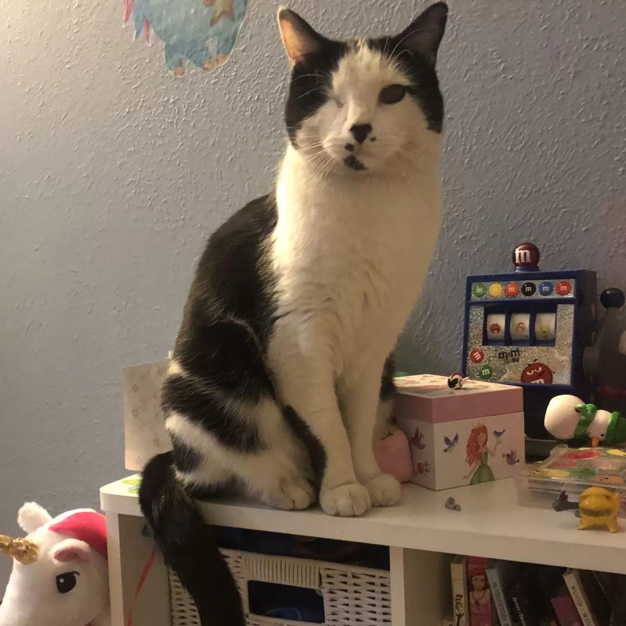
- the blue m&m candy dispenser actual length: 21.0 cm
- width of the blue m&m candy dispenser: 14.1 cm
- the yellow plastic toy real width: 4.1 cm
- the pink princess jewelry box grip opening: 11.5 cm
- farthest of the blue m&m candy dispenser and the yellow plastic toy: The blue m&m candy dispenser
